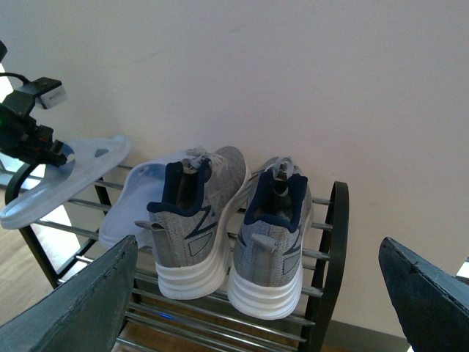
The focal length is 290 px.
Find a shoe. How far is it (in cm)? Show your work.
Location: (266, 271)
Edge pixels: (240, 232), (302, 242)
Size in the image = sqrt((302 - 240)^2 + (242 - 232)^2) = 63 px
True size: about 6.1 cm
Depth = focal length * true size / size in the image = 290 * 6.1 / 63 = 28.1 cm
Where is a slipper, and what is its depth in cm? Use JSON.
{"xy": [97, 155], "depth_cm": 51.0}
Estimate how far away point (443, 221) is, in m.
0.48
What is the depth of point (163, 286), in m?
0.31
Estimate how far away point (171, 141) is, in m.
0.56
